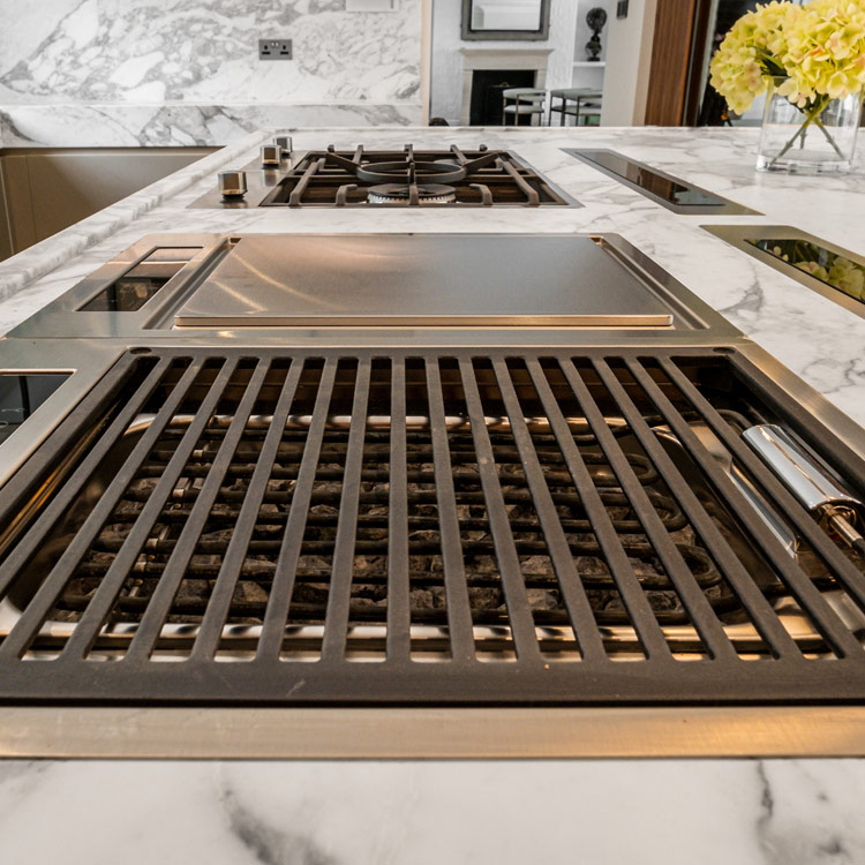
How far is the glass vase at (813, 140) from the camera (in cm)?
133.7
